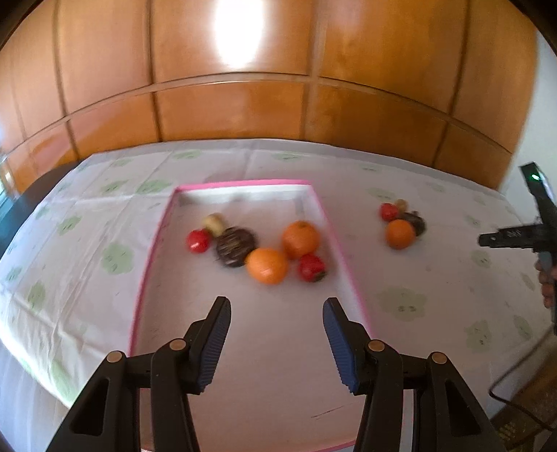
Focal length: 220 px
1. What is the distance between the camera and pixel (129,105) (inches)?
17.0 inches
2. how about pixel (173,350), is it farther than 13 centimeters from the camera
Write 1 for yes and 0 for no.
0
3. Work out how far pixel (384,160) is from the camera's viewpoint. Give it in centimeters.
47.4 centimeters
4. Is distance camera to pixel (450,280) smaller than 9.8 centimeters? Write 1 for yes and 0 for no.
0
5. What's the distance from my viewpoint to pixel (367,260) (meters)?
0.247 meters
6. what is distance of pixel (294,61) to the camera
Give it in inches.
15.2 inches
